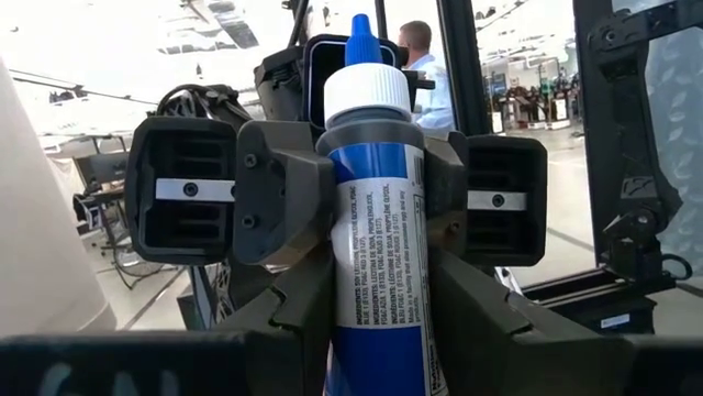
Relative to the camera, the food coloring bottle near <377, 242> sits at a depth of 3.5 in.
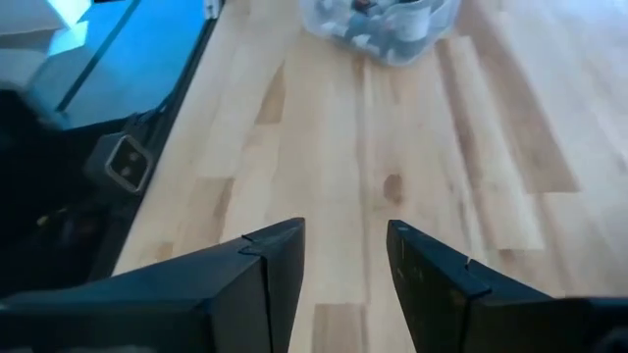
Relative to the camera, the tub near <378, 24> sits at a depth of 14.0 in.
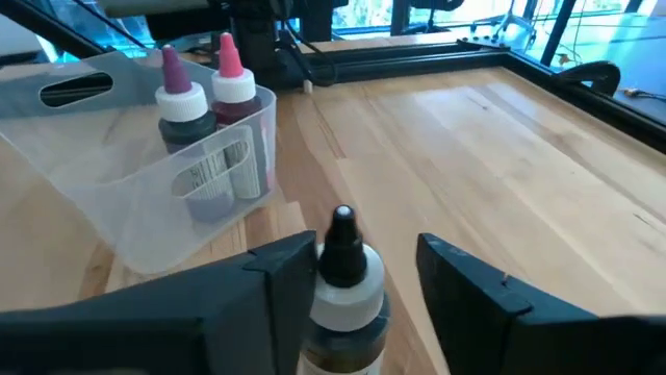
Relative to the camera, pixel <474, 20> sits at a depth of 132.3 in.
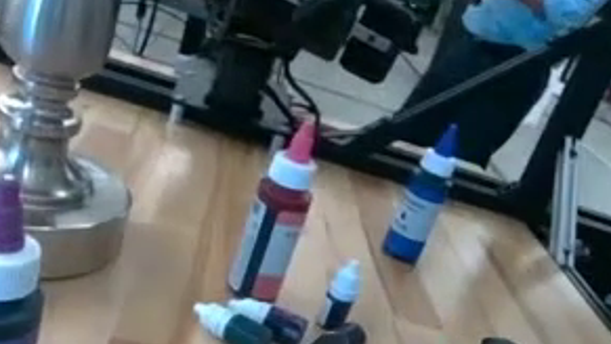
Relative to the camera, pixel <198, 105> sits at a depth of 28.8 in.
